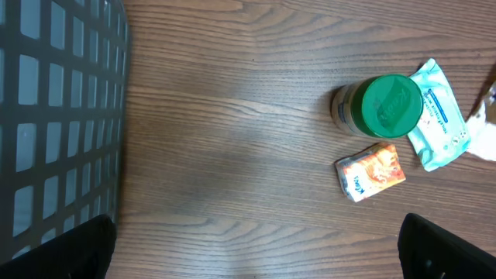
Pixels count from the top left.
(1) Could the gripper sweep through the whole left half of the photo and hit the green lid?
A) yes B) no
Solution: B
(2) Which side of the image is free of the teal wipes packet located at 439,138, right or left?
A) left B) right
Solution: A
